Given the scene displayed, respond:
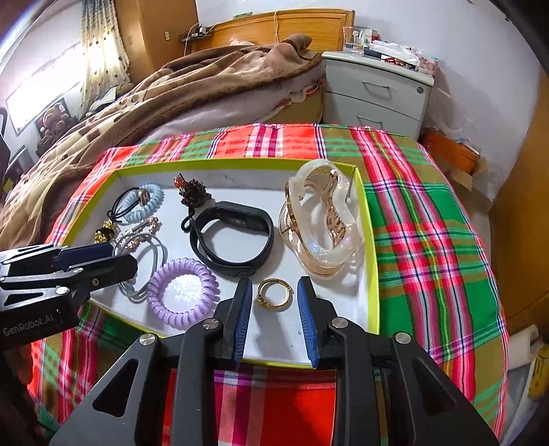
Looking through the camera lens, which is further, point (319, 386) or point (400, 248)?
point (400, 248)

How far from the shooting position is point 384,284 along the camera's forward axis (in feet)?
0.437

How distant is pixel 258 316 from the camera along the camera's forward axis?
0.128 metres

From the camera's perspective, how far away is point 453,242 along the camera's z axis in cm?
14.2

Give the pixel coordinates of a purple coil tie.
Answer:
(182, 292)

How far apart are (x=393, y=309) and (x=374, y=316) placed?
0.042 metres

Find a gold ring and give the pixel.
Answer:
(275,292)

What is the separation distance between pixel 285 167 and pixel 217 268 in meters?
0.102

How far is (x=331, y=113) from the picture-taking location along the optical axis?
71.8 cm

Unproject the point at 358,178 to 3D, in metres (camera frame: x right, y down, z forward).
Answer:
(0.068, -0.042, 0.157)

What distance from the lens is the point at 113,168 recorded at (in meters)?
0.256

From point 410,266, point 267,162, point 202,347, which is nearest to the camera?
point 202,347

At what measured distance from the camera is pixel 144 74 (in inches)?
50.71

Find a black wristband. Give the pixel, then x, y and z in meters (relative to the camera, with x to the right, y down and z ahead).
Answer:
[237, 237], at (-0.028, 0.005, 0.166)

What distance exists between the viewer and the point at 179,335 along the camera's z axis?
0.075 metres

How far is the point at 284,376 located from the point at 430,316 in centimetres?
10.9

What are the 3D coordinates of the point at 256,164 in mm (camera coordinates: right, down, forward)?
(-15, -59, 183)

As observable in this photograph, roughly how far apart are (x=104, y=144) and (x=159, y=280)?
0.464 metres

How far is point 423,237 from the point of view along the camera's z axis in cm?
15.0
